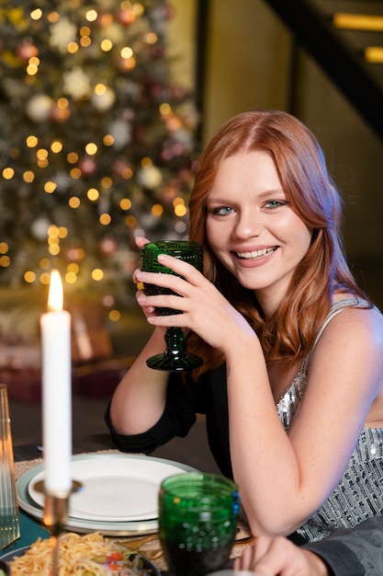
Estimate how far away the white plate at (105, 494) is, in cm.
177.0
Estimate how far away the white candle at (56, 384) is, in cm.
129.9
